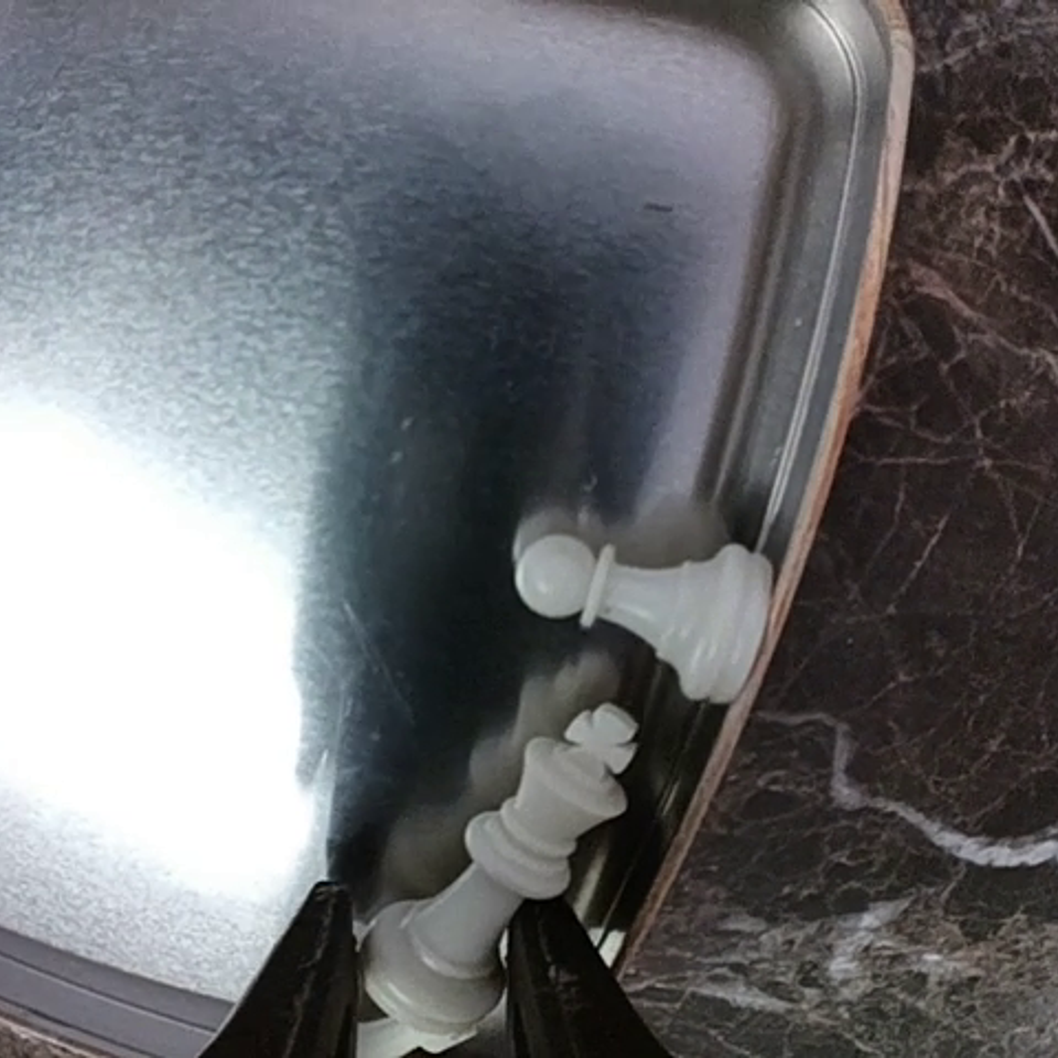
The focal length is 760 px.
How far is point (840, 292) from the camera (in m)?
0.064
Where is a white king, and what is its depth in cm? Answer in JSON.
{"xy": [505, 884], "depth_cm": 8.3}
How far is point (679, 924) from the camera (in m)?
0.095
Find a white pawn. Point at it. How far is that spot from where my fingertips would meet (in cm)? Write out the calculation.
Where the fingertips would meet: at (431, 913), depth ≈ 9.4 cm
White pawn: at (653, 602), depth ≈ 7.2 cm
Forward = object depth - fingertip depth = 7.2 - 9.4 = -2.2 cm
Right of the fingertips ≈ 2.2 cm
Down from the fingertips ≈ -4.5 cm
Total distance = √(forward² + right² + down²) = √((-2.2)² + 2.2² + (-4.5)²) = 5.5 cm
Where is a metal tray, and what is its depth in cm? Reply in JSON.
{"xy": [188, 265], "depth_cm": 7.4}
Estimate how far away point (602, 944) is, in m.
0.092
